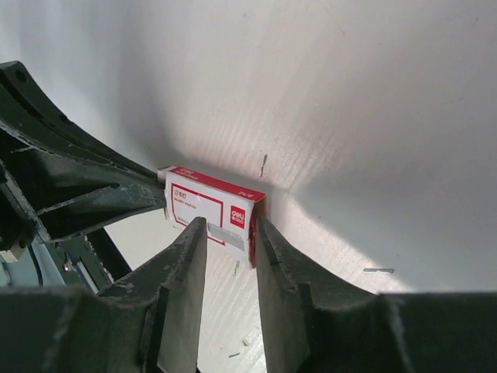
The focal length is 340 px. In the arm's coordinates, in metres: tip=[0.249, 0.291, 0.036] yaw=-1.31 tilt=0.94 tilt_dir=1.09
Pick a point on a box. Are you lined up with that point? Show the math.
Box: at (214, 206)
Going straight down, the gripper lands at: (268, 208)
Gap right in the picture: about -0.027 m
Gap up in the picture: about -0.004 m
Picture right, in the arm's axes = (cos(yaw), sin(yaw)) = (cos(-1.31), sin(-1.31)) = (0.258, -0.966)
Picture up, in the arm's axes = (-sin(yaw), cos(yaw)) = (0.966, 0.258)
Move = gap right * picture right + gap up * picture up = -0.027 * (0.258, -0.966) + (-0.004) * (0.966, 0.258) = (-0.011, 0.025) m
Target = tip + move = (0.249, 0.291) + (-0.011, 0.025) = (0.238, 0.316) m
Length of the move = sqrt((-0.011)^2 + 0.025^2) = 0.027 m
Lined up (within 0.02 m)? 0.027 >= 0.02, so no
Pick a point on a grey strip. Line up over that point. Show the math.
Grey strip: at (226, 236)
Going straight down, the gripper lands at: (268, 208)
Gap right in the picture: about -0.018 m
Gap up in the picture: about -0.018 m
Picture right, in the arm's axes = (cos(yaw), sin(yaw)) = (cos(-1.31), sin(-1.31)) = (0.258, -0.966)
Picture up, in the arm's axes = (-sin(yaw), cos(yaw)) = (0.966, 0.258)
Move = gap right * picture right + gap up * picture up = -0.018 * (0.258, -0.966) + (-0.018) * (0.966, 0.258) = (-0.022, 0.013) m
Target = tip + move = (0.249, 0.291) + (-0.022, 0.013) = (0.227, 0.304) m
Length of the move = sqrt((-0.022)^2 + 0.013^2) = 0.026 m
Already lined up (within 0.02 m)? 0.026 >= 0.02, so no
